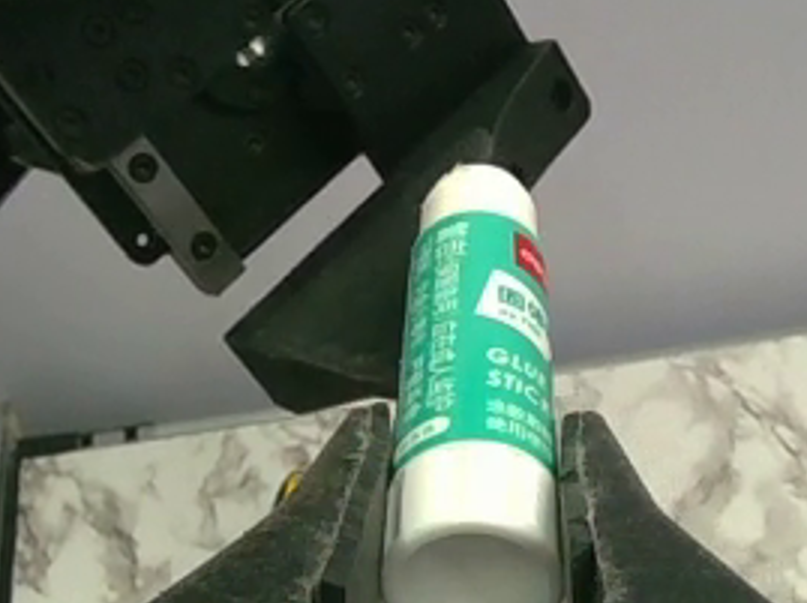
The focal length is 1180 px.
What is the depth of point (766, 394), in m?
0.857
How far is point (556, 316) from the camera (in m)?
0.902
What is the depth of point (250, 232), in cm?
24.9
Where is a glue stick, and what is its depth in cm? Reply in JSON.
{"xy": [475, 568], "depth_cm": 11.8}
